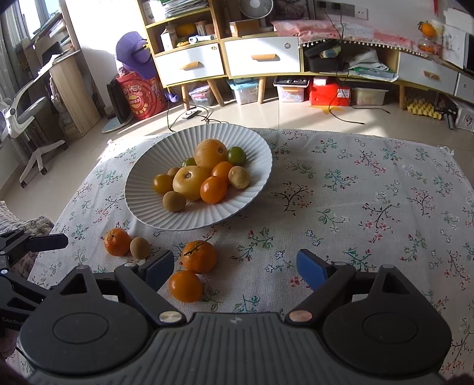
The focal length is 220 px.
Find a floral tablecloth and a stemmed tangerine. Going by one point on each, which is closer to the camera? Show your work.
Floral tablecloth: at (370, 207), depth ≈ 24.0 cm
Stemmed tangerine: at (199, 256), depth ≈ 21.3 cm
Compare the depths: 21.3 < 24.0
Answer: stemmed tangerine
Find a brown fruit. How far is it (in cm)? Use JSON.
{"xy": [139, 247], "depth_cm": 23.7}
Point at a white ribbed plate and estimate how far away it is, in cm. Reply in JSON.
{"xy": [142, 204], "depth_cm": 26.8}
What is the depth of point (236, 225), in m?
0.253
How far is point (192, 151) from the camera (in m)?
0.344
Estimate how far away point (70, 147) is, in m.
1.366
